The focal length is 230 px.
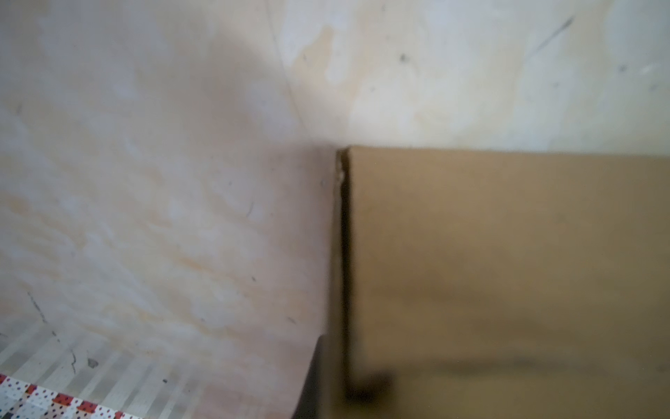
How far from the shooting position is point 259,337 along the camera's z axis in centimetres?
14.5

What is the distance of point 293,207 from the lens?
8.5cm

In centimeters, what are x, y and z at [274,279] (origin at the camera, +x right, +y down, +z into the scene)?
(-3.0, 3.2, 11.0)

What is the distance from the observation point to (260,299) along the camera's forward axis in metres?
0.12

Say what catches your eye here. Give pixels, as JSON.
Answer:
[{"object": "raised cardboard panel", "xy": [507, 272]}]

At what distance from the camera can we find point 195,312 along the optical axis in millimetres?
137

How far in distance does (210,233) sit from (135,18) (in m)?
0.07

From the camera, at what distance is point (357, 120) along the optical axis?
0.07 meters

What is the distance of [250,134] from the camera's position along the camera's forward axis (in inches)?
2.81

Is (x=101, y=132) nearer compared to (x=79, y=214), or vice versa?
(x=101, y=132)

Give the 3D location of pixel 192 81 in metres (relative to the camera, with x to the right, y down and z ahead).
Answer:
(-0.040, -0.032, 0.065)

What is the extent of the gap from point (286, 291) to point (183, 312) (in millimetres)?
74

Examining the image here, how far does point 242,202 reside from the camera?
8.7cm

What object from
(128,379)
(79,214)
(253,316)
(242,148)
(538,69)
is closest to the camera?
(538,69)

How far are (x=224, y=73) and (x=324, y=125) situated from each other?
0.095ft

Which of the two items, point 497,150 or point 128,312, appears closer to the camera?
point 497,150

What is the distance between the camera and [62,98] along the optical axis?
2.83 inches

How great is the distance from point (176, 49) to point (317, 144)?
0.04 meters
